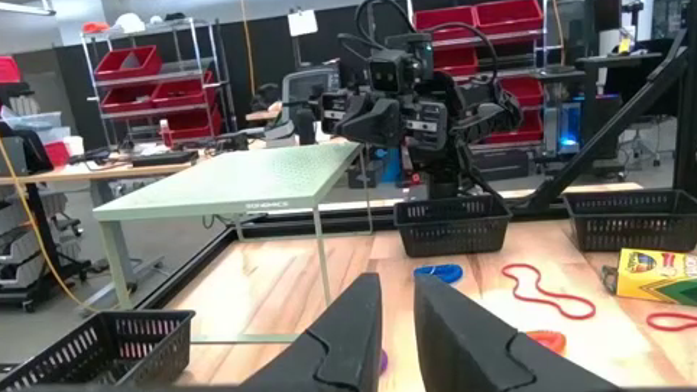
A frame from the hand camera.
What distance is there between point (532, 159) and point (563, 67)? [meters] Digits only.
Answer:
0.77
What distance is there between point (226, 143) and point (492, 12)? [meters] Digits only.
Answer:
2.63
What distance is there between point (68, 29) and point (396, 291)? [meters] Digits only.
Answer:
4.59
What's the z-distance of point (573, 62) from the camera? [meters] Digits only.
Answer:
3.94
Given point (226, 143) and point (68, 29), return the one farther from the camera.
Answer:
point (68, 29)
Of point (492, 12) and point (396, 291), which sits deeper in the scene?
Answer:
point (492, 12)
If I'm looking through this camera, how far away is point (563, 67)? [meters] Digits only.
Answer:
3.69
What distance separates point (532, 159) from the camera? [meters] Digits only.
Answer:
3.66
